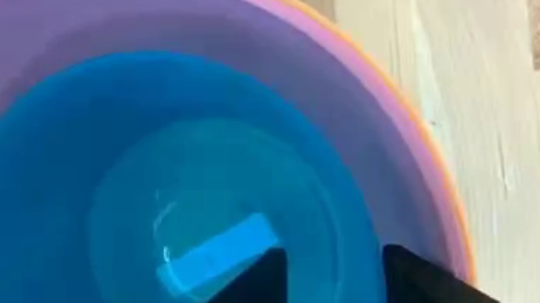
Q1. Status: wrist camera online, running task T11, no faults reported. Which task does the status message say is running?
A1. T11

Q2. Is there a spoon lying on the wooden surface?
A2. No, there isn't.

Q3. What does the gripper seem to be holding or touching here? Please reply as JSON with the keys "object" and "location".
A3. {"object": "blue bowl", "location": "at its rim, between the dark fingers"}

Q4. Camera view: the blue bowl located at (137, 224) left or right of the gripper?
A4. Left.

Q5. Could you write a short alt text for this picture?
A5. Colourful nested bowls sit on a pale wooden surface, seen from above.

